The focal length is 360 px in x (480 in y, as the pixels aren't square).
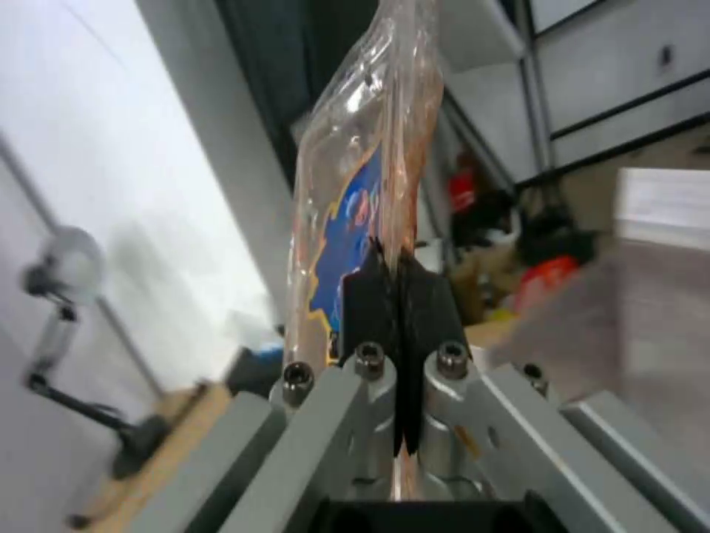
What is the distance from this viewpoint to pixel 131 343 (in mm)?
1088

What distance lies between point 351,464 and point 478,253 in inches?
80.56

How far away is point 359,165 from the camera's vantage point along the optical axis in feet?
0.494

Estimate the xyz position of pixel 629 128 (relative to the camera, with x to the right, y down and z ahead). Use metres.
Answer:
(2.074, -0.803, 2.717)

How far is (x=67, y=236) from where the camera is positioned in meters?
0.751

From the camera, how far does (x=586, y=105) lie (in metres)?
2.823

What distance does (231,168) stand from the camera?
2.571 ft

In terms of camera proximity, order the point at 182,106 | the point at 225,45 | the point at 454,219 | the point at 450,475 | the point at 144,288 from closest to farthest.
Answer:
the point at 450,475, the point at 182,106, the point at 225,45, the point at 144,288, the point at 454,219

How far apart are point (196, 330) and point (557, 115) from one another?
2996mm

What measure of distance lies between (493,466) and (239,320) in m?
0.756

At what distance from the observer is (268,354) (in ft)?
2.605

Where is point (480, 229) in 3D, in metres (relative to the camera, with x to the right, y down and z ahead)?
(0.754, -0.182, 2.201)

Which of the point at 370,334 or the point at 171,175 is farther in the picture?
the point at 171,175

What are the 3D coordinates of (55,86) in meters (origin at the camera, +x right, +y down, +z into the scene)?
(-0.651, -0.295, 0.771)

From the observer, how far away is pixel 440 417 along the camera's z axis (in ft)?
0.300

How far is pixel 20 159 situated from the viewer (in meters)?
0.906

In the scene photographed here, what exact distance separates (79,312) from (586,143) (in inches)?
128.46

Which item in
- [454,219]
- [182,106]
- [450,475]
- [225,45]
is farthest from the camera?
[454,219]

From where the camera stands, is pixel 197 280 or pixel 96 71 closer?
pixel 96 71

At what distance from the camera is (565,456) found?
0.208 feet

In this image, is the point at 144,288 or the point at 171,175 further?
the point at 144,288

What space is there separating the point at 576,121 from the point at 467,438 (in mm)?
3416

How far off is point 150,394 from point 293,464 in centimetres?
125.6
